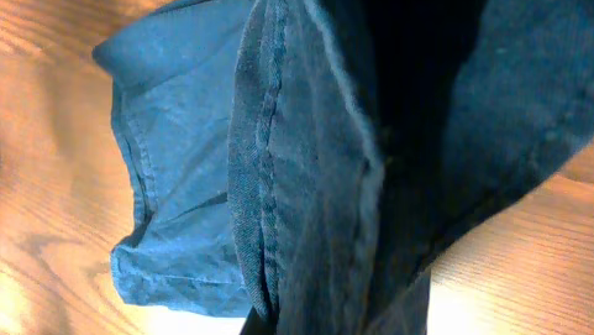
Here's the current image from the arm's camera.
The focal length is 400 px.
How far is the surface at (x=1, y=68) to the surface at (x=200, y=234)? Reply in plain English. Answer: Around 30.2 cm, point to point.
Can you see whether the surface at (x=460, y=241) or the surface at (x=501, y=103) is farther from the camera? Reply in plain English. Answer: It's the surface at (x=460, y=241).
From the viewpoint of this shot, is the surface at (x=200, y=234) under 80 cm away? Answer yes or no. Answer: Yes
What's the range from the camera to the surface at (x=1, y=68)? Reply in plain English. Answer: The camera is 44.0 cm from the surface at (x=1, y=68).
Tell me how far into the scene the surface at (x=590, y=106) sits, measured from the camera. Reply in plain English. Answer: About 24.5 cm.
